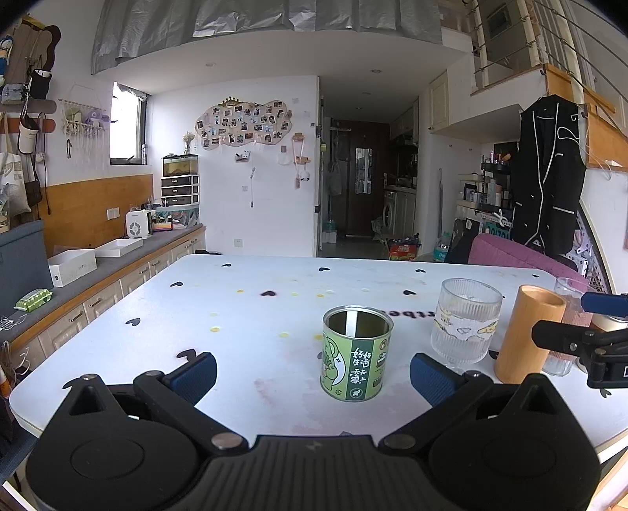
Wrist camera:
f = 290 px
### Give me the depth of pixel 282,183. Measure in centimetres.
Pixel 282,183 is at a depth of 251.8 cm.

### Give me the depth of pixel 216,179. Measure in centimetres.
Pixel 216,179 is at a depth of 250.4 cm.

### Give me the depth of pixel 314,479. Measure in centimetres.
Pixel 314,479 is at a depth of 5.0 cm.

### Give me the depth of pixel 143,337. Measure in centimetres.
Pixel 143,337 is at a depth of 38.4 cm.

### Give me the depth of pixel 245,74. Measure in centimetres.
Pixel 245,74 is at a depth of 202.6 cm.

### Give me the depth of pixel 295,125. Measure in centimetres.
Pixel 295,125 is at a depth of 232.7 cm.

